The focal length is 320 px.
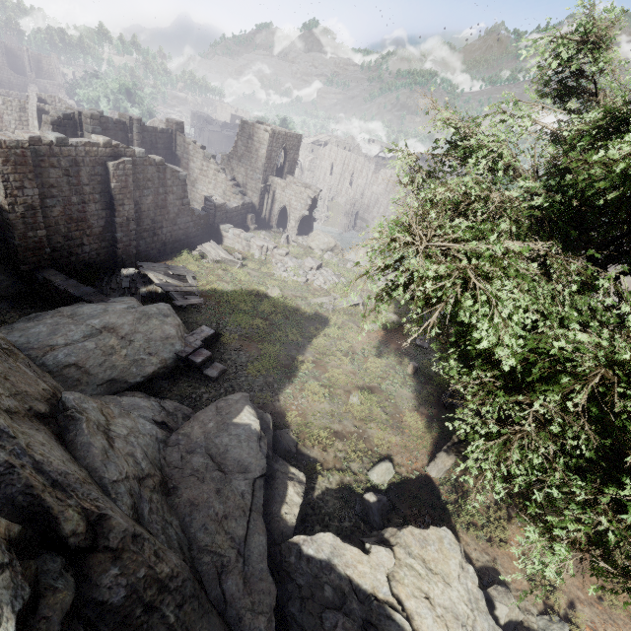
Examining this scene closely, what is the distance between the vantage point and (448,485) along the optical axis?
448 inches

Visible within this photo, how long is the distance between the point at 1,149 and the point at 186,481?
15431 millimetres

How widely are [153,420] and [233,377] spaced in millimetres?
4343

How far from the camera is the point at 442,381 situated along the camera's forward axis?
643 inches

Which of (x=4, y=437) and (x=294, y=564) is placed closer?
(x=4, y=437)

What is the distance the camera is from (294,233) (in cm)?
3588

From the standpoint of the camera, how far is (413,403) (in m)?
14.8

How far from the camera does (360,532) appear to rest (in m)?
9.46

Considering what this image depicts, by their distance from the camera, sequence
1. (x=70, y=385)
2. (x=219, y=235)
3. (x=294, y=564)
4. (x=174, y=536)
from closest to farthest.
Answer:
(x=174, y=536), (x=294, y=564), (x=70, y=385), (x=219, y=235)

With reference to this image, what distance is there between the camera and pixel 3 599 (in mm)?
3156

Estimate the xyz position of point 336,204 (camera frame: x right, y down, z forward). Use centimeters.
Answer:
(455, -2380, 6769)

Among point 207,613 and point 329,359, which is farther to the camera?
point 329,359

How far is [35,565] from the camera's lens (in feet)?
12.3

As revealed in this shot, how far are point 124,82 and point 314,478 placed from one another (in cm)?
9929

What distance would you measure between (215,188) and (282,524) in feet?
103

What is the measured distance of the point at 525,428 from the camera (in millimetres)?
5312

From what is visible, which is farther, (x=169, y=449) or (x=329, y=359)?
(x=329, y=359)

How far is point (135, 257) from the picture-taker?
71.3ft

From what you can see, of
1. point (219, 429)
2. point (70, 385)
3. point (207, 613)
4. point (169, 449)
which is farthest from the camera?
point (70, 385)

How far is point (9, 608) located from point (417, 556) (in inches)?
288

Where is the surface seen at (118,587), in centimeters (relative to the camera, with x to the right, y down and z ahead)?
(-287, 397, 461)

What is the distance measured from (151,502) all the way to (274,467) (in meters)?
3.56

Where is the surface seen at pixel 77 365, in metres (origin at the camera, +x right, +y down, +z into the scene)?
(-8.71, 1.82, 11.54)
